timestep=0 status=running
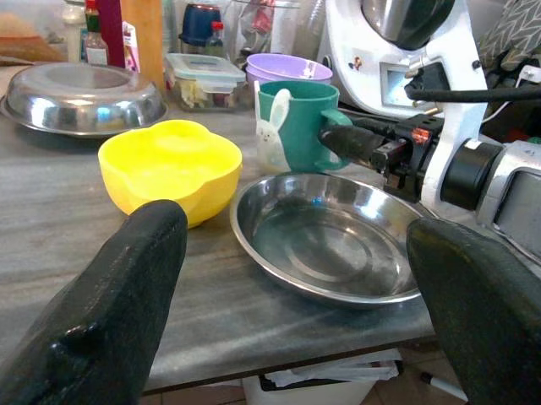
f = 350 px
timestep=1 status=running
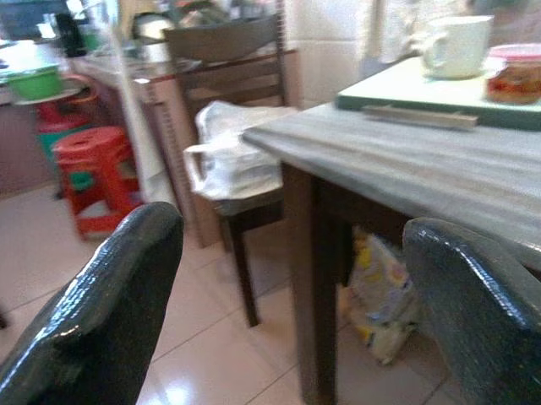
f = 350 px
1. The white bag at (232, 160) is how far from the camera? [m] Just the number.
0.887
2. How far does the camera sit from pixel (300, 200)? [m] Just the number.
0.504
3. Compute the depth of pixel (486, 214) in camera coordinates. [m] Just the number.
0.262
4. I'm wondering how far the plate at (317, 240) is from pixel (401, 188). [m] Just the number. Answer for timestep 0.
0.079
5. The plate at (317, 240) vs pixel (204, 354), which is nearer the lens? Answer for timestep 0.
pixel (204, 354)
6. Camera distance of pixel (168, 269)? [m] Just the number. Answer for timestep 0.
0.085
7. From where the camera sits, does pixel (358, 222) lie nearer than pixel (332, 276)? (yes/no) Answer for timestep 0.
No
